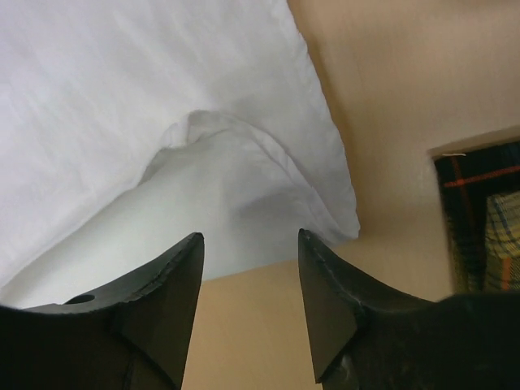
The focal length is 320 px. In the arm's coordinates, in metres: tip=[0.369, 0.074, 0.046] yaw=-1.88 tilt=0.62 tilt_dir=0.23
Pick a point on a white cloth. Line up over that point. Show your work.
White cloth: pixel (100, 75)
Spot straight below the gripper: (263, 223)
Error right in the picture ≈ -0.086 m
Error up in the picture ≈ 0.073 m
Picture right, in the arm's axes = (cos(yaw), sin(yaw)) = (cos(-1.88), sin(-1.88)) = (-0.304, -0.953)
Picture up, in the arm's axes = (-sin(yaw), cos(yaw)) = (0.953, -0.304)
Move = error right * picture right + error up * picture up = -0.086 * (-0.304, -0.953) + 0.073 * (0.953, -0.304) = (0.096, 0.060) m
Target = tip + move = (0.369, 0.074) + (0.096, 0.060) = (0.465, 0.134) m
Distance to move = sqrt(0.096^2 + 0.060^2) = 0.113 m
Lined up before the move (within 0.02 m)? 0.113 >= 0.02, so no
